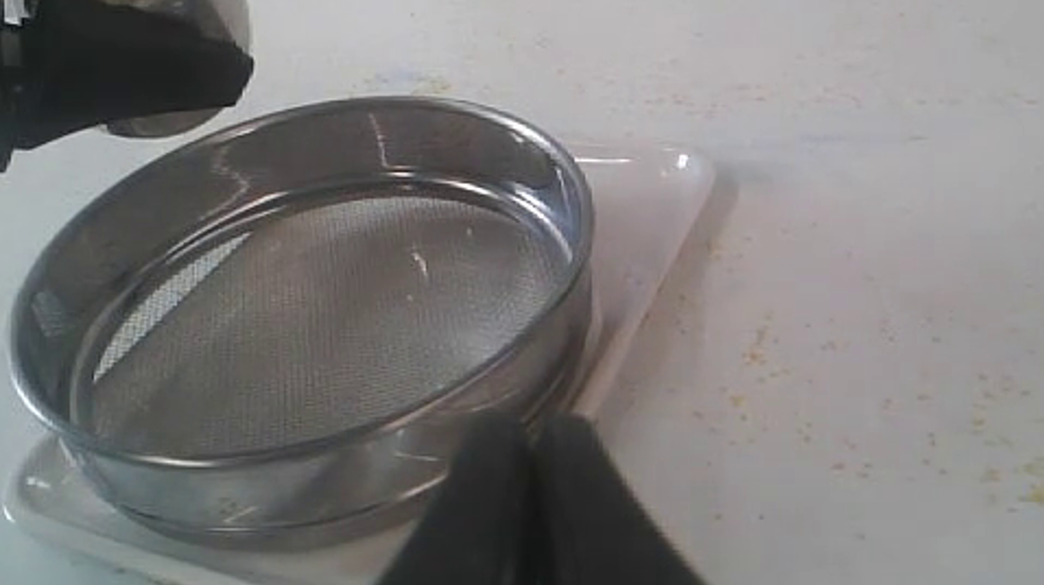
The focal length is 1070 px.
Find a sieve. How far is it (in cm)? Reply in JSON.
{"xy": [309, 457], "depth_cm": 30.0}
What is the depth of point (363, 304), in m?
0.43
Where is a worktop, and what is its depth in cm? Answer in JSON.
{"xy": [951, 280], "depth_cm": 38.6}
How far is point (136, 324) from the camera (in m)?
0.44
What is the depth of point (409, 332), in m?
0.41
